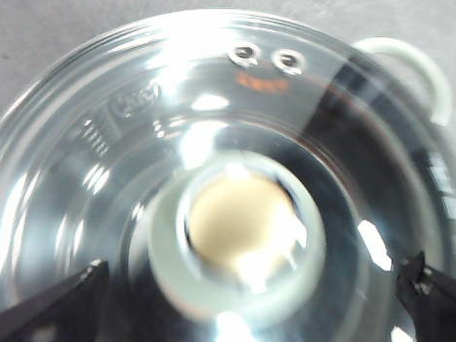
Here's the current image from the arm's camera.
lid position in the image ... (130, 124)
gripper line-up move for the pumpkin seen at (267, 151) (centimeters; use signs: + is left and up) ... not in frame
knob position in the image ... (244, 228)
